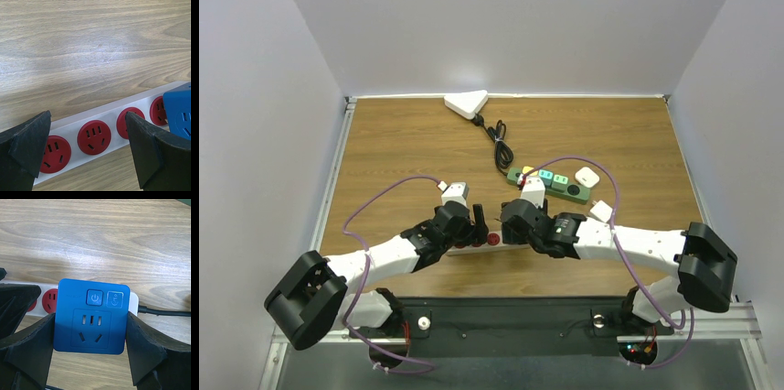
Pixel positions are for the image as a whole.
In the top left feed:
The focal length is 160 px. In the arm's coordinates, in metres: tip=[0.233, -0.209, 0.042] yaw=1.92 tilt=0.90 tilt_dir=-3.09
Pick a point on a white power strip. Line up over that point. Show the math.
White power strip: pixel (105, 119)
Going straight down, the gripper lands at: (82, 111)
Error right in the picture ≈ 0.021 m
Error up in the picture ≈ -0.009 m
Picture right, in the arm's axes = (cos(yaw), sin(yaw)) = (cos(1.92), sin(1.92)) = (-0.342, 0.940)
Picture up, in the arm's axes = (-sin(yaw), cos(yaw)) = (-0.940, -0.342)
Move = error right * picture right + error up * picture up = 0.021 * (-0.342, 0.940) + (-0.009) * (-0.940, -0.342) = (0.001, 0.023) m
Target = tip + move = (0.233, -0.209) + (0.001, 0.023) = (0.234, -0.186) m
Length of the move = sqrt(0.001^2 + 0.023^2) = 0.023 m
Already lined up (within 0.02 m)? 0.023 >= 0.02, so no
